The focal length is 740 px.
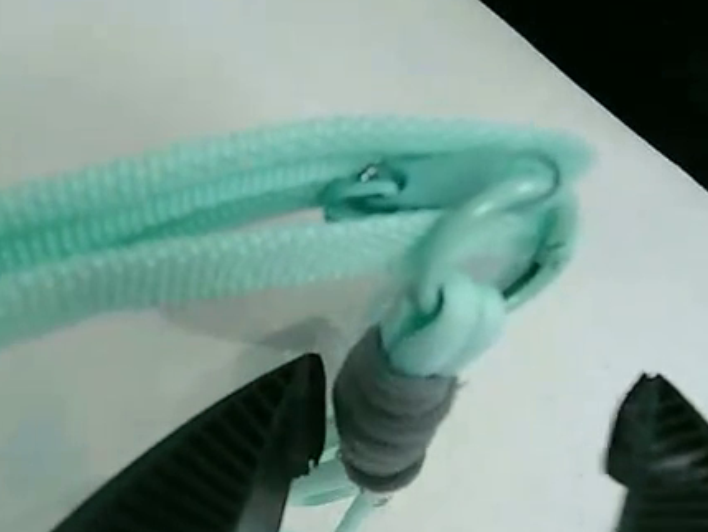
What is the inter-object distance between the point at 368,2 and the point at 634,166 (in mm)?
155

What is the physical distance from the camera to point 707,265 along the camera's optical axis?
1.186 feet

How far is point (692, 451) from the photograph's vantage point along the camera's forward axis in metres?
0.104

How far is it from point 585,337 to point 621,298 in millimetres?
30

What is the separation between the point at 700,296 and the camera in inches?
13.90

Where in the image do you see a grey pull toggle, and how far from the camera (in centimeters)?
(387, 412), 13.2 centimeters

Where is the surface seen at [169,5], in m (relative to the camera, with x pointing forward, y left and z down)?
(0.336, 0.083, -0.117)

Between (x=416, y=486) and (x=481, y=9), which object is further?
(x=481, y=9)

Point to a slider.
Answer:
(368,175)

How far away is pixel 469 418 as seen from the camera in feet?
0.981

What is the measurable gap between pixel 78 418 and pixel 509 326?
6.88 inches

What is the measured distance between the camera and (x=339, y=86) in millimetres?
343

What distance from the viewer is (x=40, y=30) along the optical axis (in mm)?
315

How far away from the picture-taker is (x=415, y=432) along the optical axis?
5.32 inches

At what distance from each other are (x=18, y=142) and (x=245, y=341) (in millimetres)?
118

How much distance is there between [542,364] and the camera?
1.041 feet

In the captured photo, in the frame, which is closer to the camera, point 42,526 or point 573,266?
point 42,526

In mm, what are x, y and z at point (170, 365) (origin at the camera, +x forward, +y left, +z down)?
(276, 68, 37)
